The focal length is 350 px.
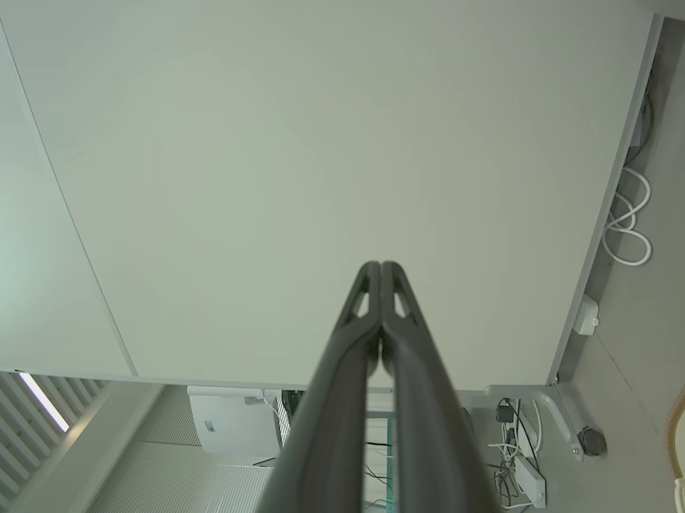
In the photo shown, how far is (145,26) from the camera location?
61.5 cm

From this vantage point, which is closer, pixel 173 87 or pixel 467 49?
pixel 467 49

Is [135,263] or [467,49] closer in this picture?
[467,49]

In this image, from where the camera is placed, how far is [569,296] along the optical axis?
762 mm

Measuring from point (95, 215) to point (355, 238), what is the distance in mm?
571

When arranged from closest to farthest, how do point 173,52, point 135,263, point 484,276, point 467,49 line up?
point 467,49
point 173,52
point 484,276
point 135,263

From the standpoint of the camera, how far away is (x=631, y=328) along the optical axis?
662 millimetres

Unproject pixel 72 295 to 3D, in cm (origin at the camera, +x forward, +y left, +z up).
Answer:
(94.0, 68.0, -9.8)

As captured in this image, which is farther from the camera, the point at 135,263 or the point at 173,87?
the point at 135,263

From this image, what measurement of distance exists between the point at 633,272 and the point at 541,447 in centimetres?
75.2

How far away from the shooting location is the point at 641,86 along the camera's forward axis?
1.784ft

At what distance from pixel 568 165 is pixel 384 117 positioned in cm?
36.9

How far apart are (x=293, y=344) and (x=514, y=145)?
704 millimetres

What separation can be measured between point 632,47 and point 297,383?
3.486ft

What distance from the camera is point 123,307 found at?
93.7 cm

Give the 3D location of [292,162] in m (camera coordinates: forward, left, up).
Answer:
(0.700, 0.097, 0.186)

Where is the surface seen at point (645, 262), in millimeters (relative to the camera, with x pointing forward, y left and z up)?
(621, -606, -13)

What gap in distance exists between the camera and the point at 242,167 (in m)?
0.719

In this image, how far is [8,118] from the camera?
0.724m

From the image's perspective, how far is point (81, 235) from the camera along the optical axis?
842mm

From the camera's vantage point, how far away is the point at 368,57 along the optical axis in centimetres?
59.3

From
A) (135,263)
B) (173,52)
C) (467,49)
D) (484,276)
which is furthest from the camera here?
(135,263)

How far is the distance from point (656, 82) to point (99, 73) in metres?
1.049
